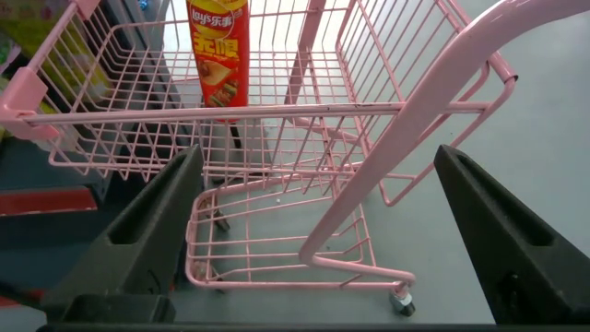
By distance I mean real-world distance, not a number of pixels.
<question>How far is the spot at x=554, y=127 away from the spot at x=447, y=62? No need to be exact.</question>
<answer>1.45 m</answer>
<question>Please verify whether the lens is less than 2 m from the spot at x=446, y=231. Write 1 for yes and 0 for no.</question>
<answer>1</answer>
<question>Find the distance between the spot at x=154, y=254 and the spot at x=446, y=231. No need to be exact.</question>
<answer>1.05 m</answer>
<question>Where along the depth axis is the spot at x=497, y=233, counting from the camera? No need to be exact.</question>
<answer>0.08 m</answer>
